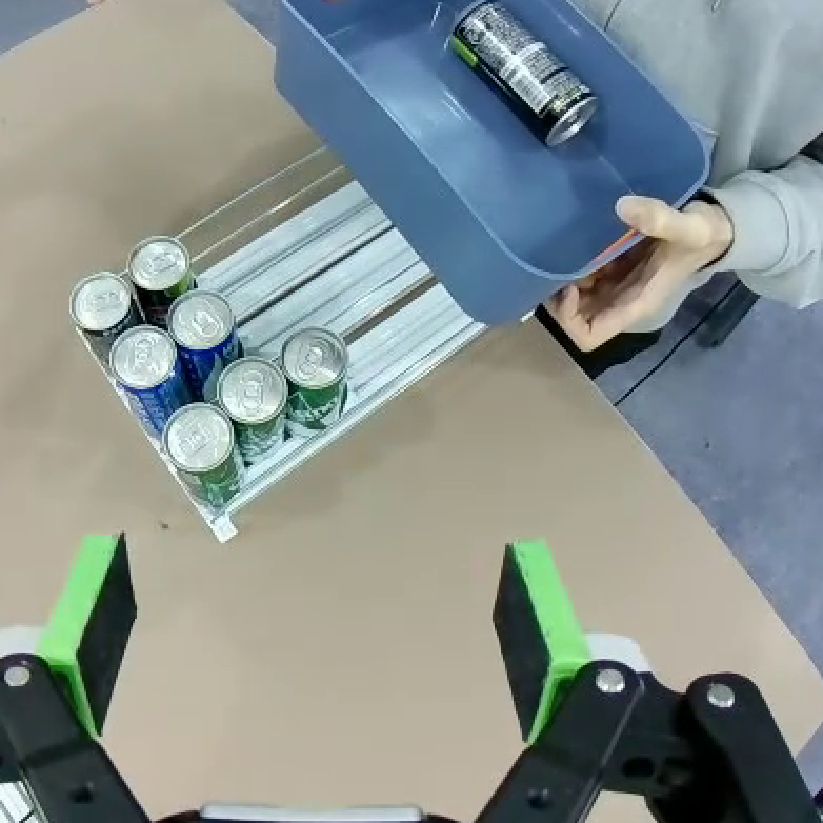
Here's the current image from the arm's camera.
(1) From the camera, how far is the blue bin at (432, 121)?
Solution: 54.3 cm
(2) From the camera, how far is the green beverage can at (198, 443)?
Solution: 54.0 cm
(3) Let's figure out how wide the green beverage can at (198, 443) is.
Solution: 4.6 cm
